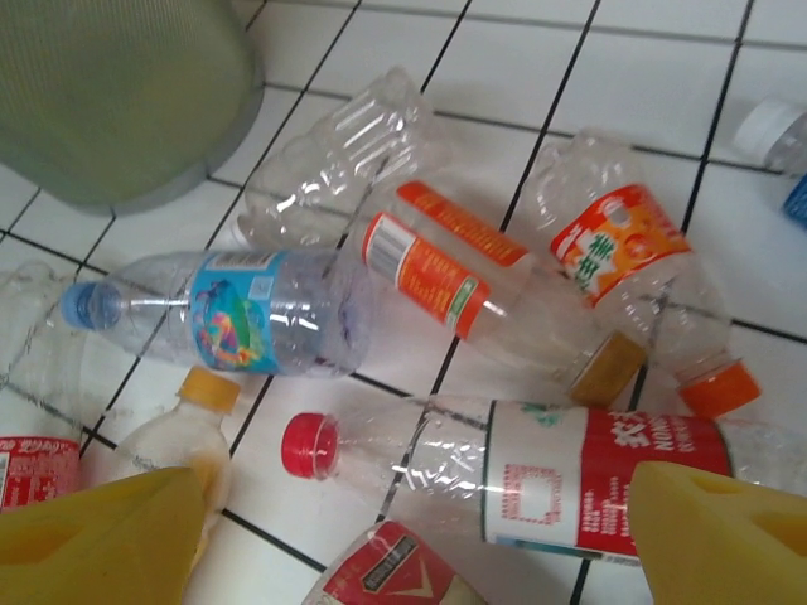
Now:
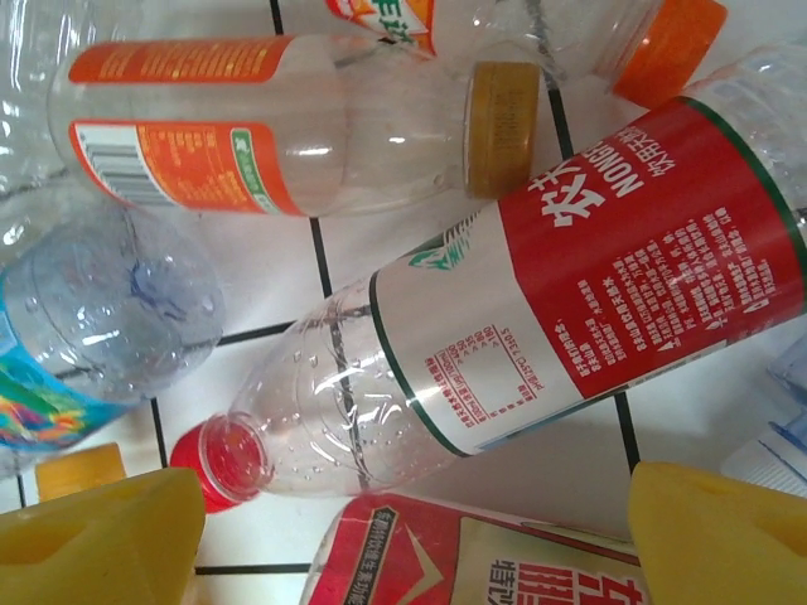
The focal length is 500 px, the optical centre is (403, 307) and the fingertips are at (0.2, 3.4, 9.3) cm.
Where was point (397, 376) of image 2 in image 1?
[485, 463]
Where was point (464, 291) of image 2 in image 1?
[547, 443]
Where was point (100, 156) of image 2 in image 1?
[381, 237]
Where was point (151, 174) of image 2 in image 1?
[402, 264]
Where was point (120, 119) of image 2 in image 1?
[409, 228]
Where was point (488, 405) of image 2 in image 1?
[523, 511]
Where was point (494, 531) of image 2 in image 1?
[469, 593]
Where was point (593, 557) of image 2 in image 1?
out of view
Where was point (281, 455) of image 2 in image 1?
[353, 465]
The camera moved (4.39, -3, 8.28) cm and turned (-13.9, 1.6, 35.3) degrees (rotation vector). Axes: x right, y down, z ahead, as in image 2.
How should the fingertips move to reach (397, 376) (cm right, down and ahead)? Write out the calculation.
Match in image 1: (485, 463)
Lens distortion: small
Without the rotation = (485, 463) rotated by (13.9, -1.6, -35.3) degrees = (506, 276)
Parallax in x = 506 - 397 = 109 px
Pixels from centre = 506 - 403 = 103 px
Depth = (focal length × move right - pixels from centre × move ahead) / parallax = (500 × 4.39 - 103 × 8.28) / 109 = (2195 - 852.84) / 109 = 1342.16 / 109 = 12.3 cm
Right of the camera = (x - centre x) × depth / focal length = (397 - 403) × 12.3 / 500 = -0.1 cm
Down from the camera = (y - centre y) × depth / focal length = (376 - 307) × 12.3 / 500 = 1.7 cm
From the fingertips = (right, down, depth) - fingertips = (-0.1, 1.7, 12.3) - (0.2, 3.4, 9.3) = (-0.3, -1.7, 3.0) cm
Between the fingers? no
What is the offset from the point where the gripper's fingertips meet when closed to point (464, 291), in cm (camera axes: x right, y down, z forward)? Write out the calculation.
Match in image 1: (547, 443)
Lens distortion: small
Without the rotation = (547, 443) rotated by (13.9, -1.6, -35.3) degrees = (546, 225)
Parallax in x = 546 - 464 = 82 px
Pixels from centre = 546 - 403 = 143 px
Depth = (focal length × move right - pixels from centre × move ahead) / parallax = (500 × 4.39 - 143 × 8.28) / 82 = (2195 - 1184.04) / 82 = 1010.96 / 82 = 12.3 cm
Right of the camera = (x - centre x) × depth / focal length = (464 - 403) × 12.3 / 500 = 1.5 cm
Down from the camera = (y - centre y) × depth / focal length = (291 - 307) × 12.3 / 500 = -0.4 cm
From the fingertips = (right, down, depth) - fingertips = (1.5, -0.4, 12.3) - (0.2, 3.4, 9.3) = (1.3, -3.8, 3.0) cm
Between the fingers? no
